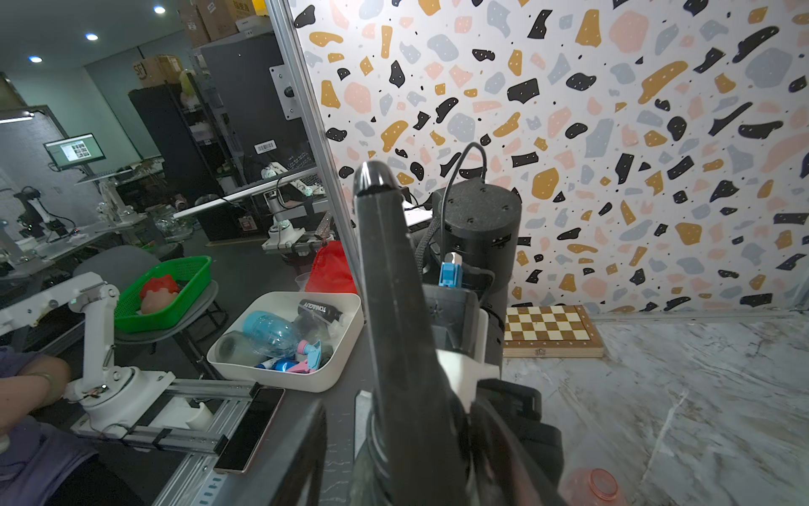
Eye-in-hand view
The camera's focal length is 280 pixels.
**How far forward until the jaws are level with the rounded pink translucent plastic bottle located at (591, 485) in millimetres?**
Roughly 120 millimetres ahead of the tips.

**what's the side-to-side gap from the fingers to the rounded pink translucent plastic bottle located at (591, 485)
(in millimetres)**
I'd say 222 millimetres to the right.

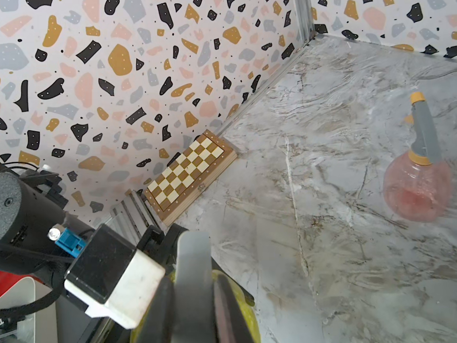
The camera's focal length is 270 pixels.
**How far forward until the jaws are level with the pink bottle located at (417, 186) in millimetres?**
Roughly 255 millimetres ahead of the tips.

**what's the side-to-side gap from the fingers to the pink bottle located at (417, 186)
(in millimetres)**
I'd say 320 millimetres to the right.

